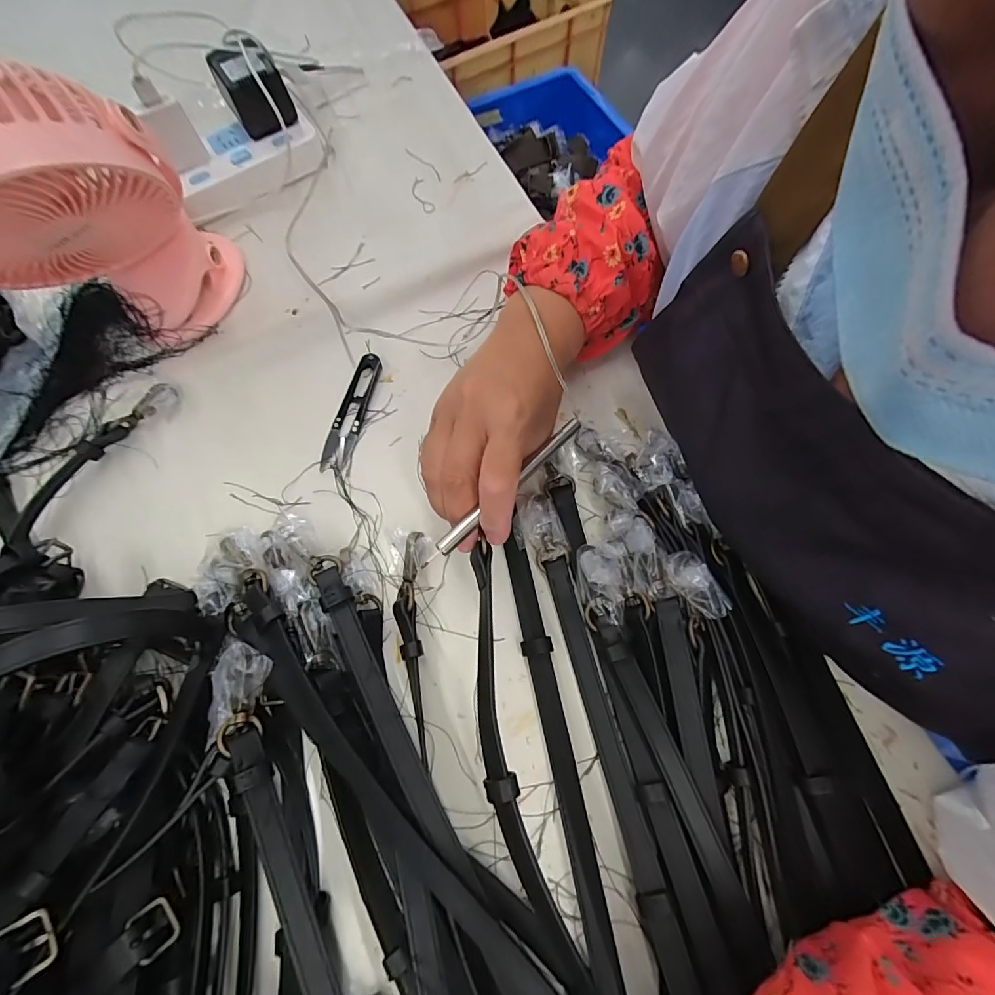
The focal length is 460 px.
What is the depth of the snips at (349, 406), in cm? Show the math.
Edges: (374, 354), (330, 468)
True size parallel to the image plane ~ 9.7 cm
Apparent size = sqrt((374 - 330)**2 + (468 - 354)**2) = 122 px
Distance from the camera = focal length * true size / apparent size = 460 * 9.7 / 122 = 36.6 cm
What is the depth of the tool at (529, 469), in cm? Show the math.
Edges: (438, 553), (579, 422)
True size parallel to the image plane ~ 11.7 cm
Apparent size = sqrt((579 - 438)**2 + (553 - 422)**2) = 192 px
Distance from the camera = focal length * true size / apparent size = 460 * 11.7 / 192 = 28.0 cm
